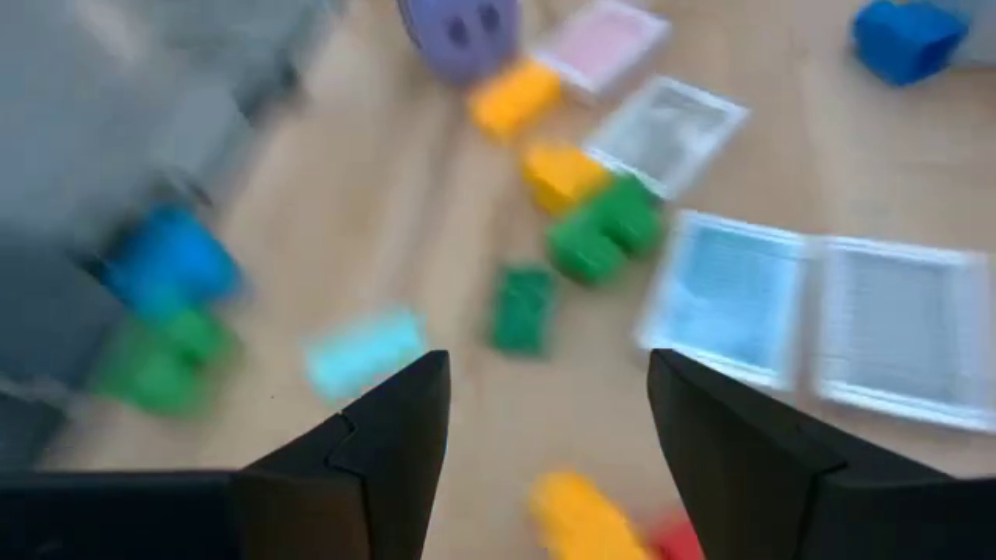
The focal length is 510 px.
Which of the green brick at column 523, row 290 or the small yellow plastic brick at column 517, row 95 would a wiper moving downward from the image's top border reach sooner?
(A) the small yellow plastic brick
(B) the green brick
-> (A) the small yellow plastic brick
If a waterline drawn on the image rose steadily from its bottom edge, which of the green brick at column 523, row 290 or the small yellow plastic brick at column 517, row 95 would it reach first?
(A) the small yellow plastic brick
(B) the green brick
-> (B) the green brick
